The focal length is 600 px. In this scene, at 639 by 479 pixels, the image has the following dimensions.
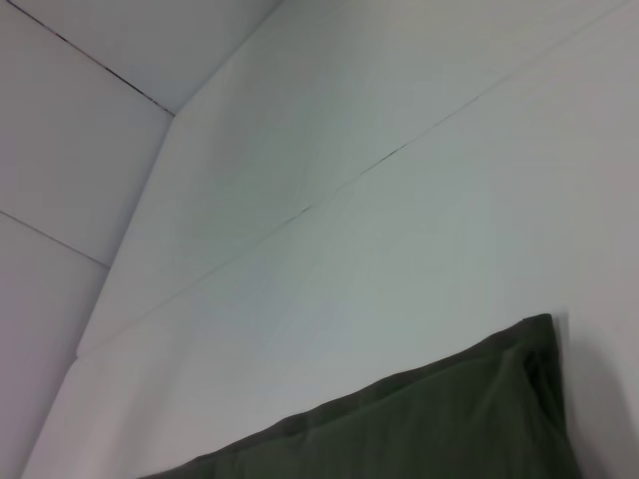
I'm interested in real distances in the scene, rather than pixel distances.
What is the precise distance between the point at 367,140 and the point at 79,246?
2.389 feet

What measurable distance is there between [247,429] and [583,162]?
315 millimetres

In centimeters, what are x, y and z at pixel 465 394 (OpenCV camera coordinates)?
(6.7, 7.3, 29.2)

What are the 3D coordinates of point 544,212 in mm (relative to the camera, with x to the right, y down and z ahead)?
(127, -18, 353)

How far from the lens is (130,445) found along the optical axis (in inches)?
25.28

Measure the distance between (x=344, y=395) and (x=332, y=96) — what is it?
1.311ft

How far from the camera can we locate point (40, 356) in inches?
39.13

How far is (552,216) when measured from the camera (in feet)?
1.14

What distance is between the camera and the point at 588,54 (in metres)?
0.40

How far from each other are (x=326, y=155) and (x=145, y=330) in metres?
0.35

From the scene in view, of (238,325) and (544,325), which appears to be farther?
(238,325)

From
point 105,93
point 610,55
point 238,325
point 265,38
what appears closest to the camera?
point 610,55

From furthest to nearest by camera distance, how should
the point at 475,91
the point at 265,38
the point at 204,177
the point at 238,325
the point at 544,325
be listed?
the point at 265,38 → the point at 204,177 → the point at 238,325 → the point at 475,91 → the point at 544,325

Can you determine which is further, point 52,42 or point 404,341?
point 52,42

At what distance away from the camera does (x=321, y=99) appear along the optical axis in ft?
2.37

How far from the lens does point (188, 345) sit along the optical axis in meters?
0.66

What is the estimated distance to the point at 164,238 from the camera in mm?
943

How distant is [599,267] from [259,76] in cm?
77.2

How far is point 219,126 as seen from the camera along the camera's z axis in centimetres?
101.6

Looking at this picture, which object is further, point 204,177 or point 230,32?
point 230,32

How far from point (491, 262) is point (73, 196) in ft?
3.14

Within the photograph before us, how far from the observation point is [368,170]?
0.54m

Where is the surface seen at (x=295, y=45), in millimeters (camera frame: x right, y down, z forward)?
(-45, -296, 911)
